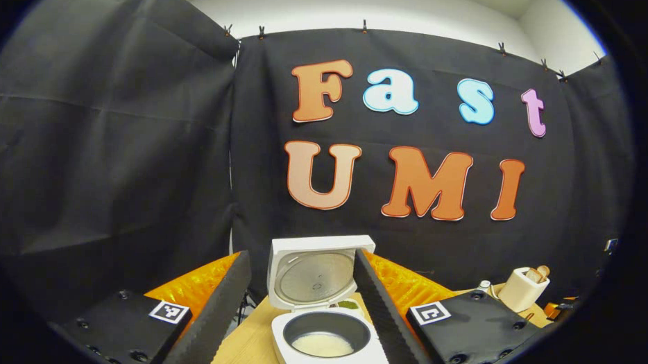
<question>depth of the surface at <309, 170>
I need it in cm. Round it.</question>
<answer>~93 cm</answer>
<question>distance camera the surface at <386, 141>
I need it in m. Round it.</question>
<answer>~0.86 m</answer>
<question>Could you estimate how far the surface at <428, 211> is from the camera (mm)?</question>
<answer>~830 mm</answer>
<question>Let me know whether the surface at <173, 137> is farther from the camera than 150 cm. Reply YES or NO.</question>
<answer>NO</answer>
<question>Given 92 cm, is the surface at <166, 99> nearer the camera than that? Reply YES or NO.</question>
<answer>YES</answer>
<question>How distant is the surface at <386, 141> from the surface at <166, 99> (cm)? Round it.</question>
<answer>~86 cm</answer>
